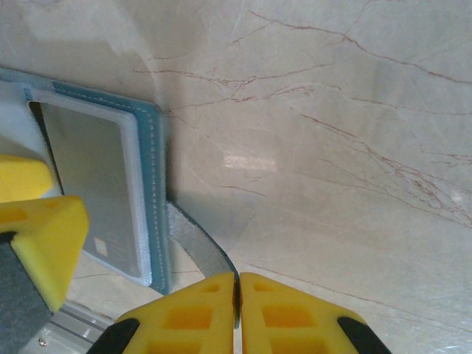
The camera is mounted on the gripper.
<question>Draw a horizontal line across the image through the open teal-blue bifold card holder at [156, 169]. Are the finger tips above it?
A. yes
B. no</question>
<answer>B</answer>
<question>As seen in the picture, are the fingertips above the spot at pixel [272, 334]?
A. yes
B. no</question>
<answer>A</answer>
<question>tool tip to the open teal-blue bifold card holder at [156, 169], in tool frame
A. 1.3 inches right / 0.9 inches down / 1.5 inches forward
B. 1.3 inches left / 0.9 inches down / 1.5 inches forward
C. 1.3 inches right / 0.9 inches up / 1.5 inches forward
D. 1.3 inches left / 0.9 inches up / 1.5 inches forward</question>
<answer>D</answer>
